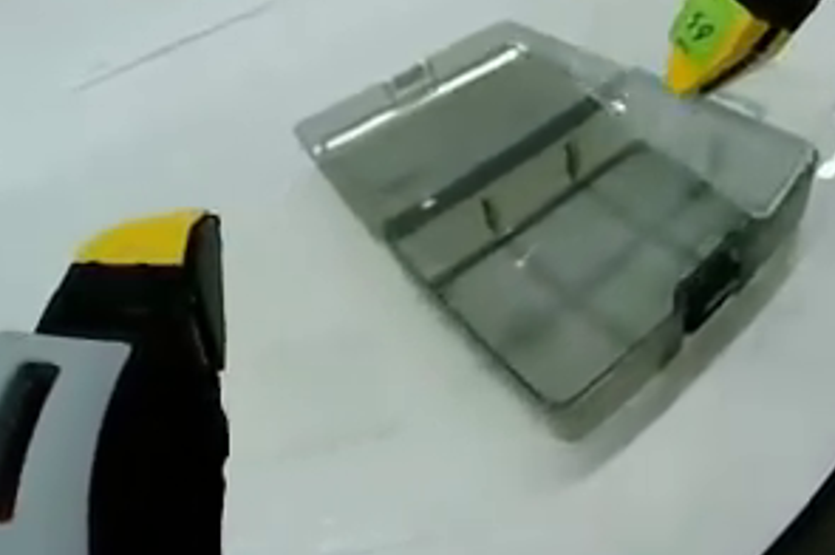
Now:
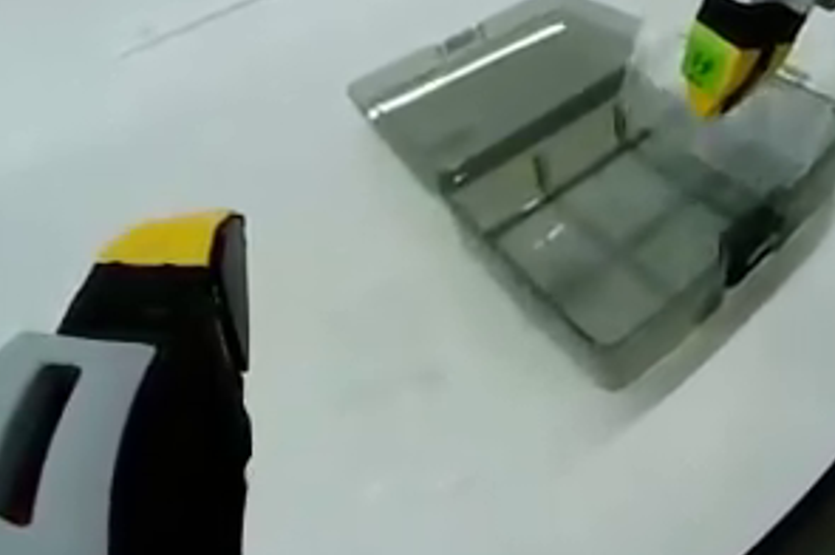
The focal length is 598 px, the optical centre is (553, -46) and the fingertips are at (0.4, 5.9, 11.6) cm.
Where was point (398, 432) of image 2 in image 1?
[352, 485]
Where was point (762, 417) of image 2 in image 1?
[724, 467]
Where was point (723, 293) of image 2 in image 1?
[682, 339]
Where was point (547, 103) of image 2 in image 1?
[498, 143]
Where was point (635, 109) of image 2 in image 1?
[589, 145]
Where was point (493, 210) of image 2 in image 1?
[441, 259]
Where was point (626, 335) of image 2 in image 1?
[580, 391]
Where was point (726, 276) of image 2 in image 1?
[683, 323]
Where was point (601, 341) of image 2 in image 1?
[552, 398]
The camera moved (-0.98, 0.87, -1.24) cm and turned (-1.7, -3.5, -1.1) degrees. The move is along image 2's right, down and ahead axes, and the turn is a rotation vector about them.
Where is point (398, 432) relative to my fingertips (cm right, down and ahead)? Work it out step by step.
Same point in image 1: (352, 485)
Lens distortion: too large to triangulate
Depth ~ 17.1 cm
Right of the camera ~ -6.0 cm
Down from the camera ~ 18.5 cm
From the fingertips = (right, down, depth) - fingertips = (-6.0, 18.5, 17.1) - (0.4, 5.9, 11.6) = (-6.4, 12.6, 5.5) cm
Between the fingers? no
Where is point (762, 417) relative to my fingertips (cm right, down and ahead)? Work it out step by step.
Same point in image 1: (724, 467)
Lens distortion: too large to triangulate
Depth ~ 16.2 cm
Right of the camera ~ 7.8 cm
Down from the camera ~ 17.2 cm
From the fingertips = (right, down, depth) - fingertips = (7.8, 17.2, 16.2) - (0.4, 5.9, 11.6) = (7.4, 11.3, 4.6) cm
Between the fingers? no
